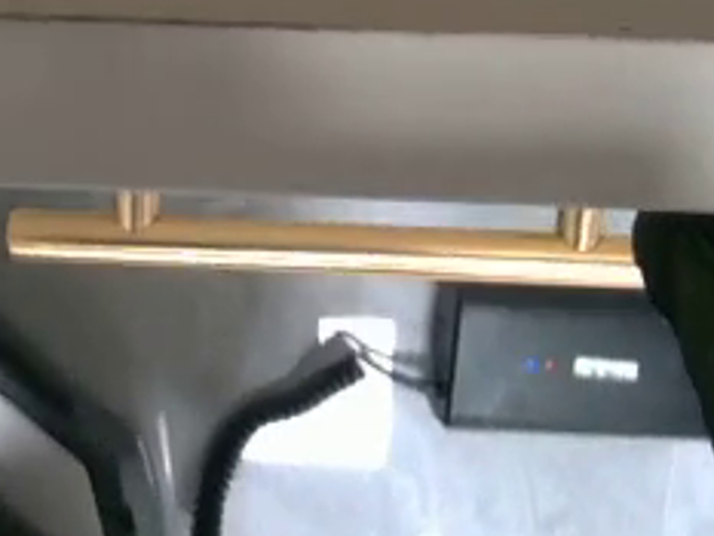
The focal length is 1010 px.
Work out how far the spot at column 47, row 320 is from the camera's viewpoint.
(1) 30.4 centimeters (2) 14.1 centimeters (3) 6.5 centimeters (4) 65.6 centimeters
4
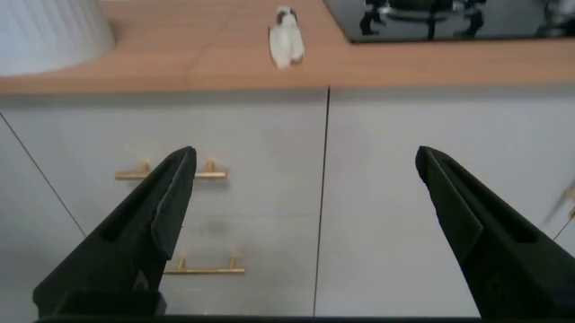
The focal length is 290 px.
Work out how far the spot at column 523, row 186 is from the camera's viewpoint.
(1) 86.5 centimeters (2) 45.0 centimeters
2
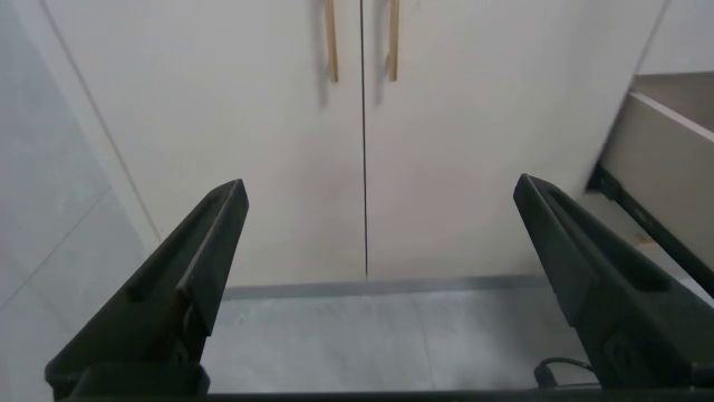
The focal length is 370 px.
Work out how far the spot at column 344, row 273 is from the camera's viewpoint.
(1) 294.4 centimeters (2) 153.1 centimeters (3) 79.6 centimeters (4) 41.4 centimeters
3
